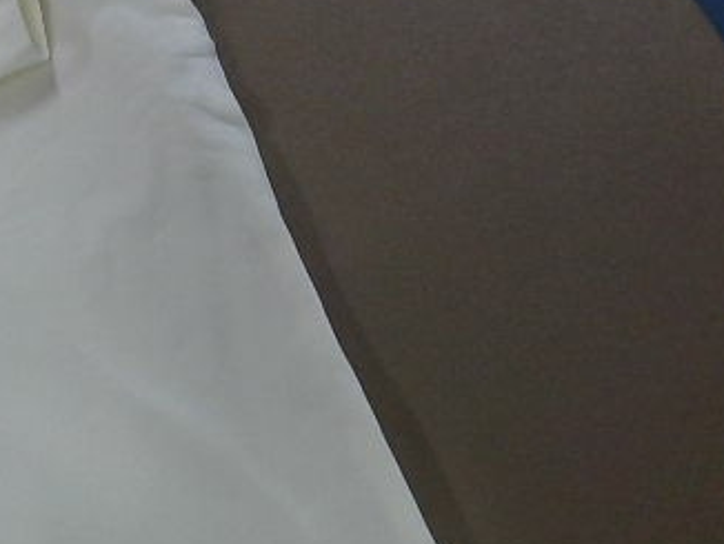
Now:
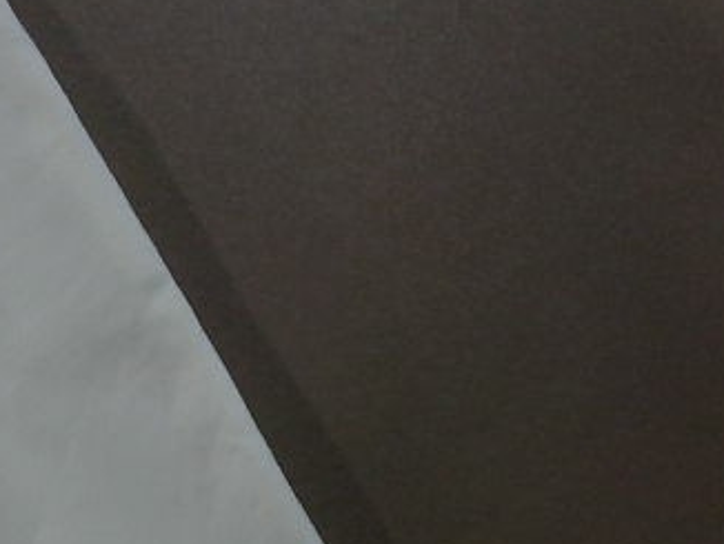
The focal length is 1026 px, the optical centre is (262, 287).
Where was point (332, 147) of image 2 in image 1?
[571, 492]
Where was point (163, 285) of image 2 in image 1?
out of view
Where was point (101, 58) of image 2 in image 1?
[401, 388]
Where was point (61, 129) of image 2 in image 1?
[370, 441]
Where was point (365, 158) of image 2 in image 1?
[596, 506]
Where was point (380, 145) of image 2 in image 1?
[608, 498]
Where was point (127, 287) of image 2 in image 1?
out of view
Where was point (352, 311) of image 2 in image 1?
out of view
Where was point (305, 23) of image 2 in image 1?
[557, 390]
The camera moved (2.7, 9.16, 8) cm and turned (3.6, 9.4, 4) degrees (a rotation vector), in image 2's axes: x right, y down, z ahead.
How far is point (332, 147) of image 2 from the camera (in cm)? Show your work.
Same point in image 1: (571, 492)
Lens distortion: small
Corrected for the turn = (571, 492) rotated by (-3.6, -9.4, -4) degrees = (413, 535)
Parallax in y = 535 - 147 = 388 px
Pixels from centre = 535 - 287 = 248 px
Depth = (focal length * move down - pixels from centre * move ahead) / parallax = (1026 * 9.16 - 248 * 8) / 388 = (9398.16 - 1984) / 388 = 7414.16 / 388 = 19.1 cm
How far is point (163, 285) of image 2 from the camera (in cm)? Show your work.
Same point in image 1: out of view, so can't triangulate
Depth by eye: about 19.1 cm
